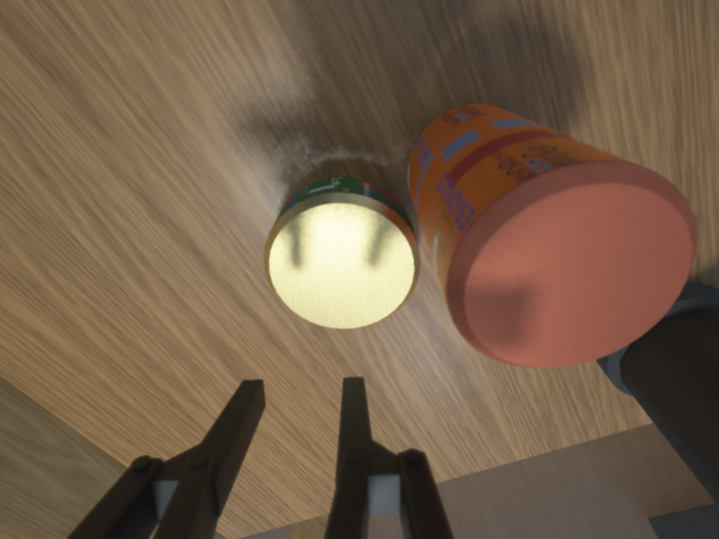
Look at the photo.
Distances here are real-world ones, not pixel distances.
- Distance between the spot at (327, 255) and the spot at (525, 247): 12 cm
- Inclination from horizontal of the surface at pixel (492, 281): 0°
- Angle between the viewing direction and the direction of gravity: 30°
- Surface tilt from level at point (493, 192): 90°
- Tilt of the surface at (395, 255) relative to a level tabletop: 0°
